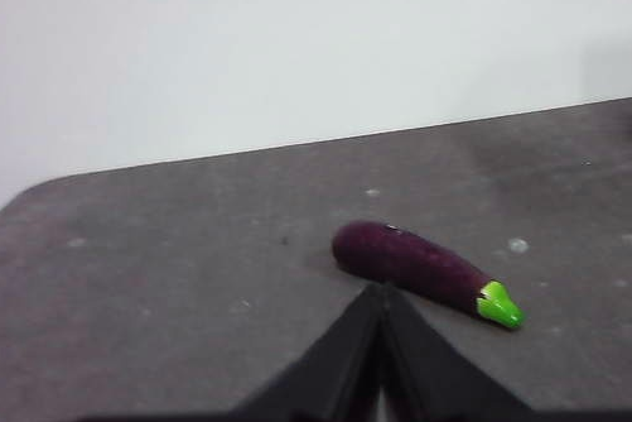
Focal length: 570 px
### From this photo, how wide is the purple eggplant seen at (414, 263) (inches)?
1.5 inches

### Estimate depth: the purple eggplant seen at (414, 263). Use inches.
16.5 inches

